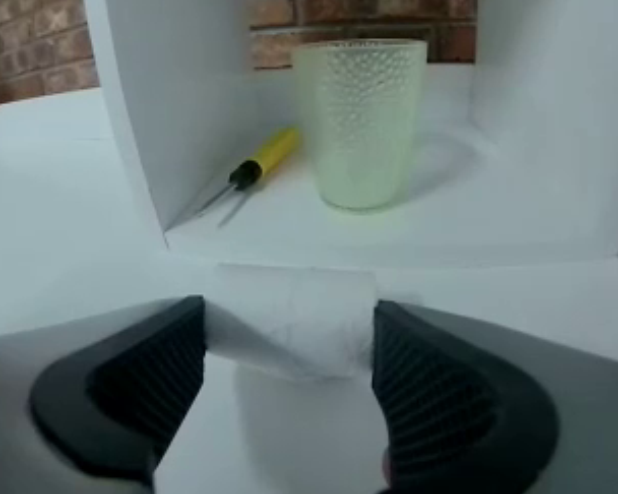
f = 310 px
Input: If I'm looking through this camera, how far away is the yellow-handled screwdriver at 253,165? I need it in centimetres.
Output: Approximately 21.9 cm
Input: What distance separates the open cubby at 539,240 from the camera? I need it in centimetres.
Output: Approximately 16.3 cm
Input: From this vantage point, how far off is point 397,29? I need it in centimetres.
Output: Approximately 33.8 cm
